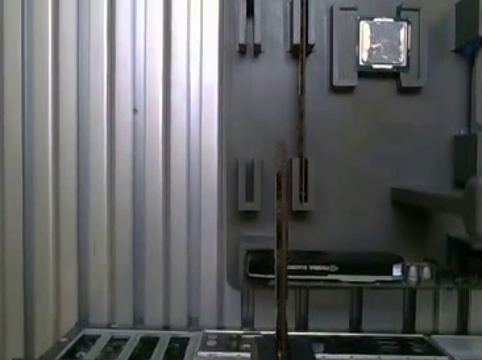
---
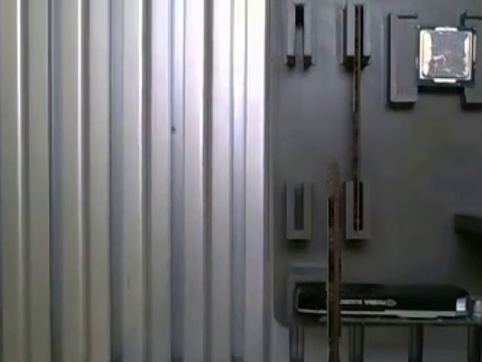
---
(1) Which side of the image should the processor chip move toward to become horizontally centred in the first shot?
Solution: Left.
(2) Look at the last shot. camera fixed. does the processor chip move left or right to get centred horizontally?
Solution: Left.
